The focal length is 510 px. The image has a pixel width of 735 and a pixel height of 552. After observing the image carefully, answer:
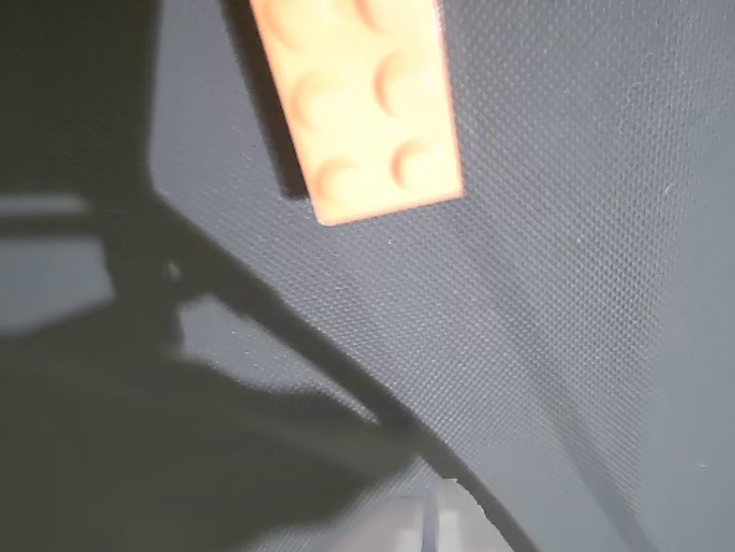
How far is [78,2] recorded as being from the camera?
0.06 meters

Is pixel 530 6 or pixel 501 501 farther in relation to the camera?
pixel 501 501

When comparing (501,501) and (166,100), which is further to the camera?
(501,501)

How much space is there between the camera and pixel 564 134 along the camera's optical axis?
0.07m

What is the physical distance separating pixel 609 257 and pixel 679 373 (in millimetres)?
27

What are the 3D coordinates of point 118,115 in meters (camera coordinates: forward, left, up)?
(0.067, 0.032, 0.020)

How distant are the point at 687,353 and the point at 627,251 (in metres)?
0.02

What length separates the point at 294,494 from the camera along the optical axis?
0.298 ft

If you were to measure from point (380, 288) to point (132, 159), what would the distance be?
0.04 meters

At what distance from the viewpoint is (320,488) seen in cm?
9.1

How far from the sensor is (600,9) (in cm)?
6.6

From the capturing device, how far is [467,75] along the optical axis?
0.07 m

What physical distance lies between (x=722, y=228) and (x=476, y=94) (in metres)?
0.04

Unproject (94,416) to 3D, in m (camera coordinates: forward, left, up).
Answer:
(0.083, 0.045, -0.023)

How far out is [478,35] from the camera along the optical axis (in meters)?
0.07

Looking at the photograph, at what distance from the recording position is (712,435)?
92 millimetres

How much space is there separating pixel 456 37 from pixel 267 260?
0.126ft

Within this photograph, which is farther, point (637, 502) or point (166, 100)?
point (637, 502)

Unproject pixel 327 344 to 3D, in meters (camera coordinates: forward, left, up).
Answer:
(0.080, 0.006, -0.011)

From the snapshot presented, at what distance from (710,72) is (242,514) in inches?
3.97

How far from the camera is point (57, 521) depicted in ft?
0.30
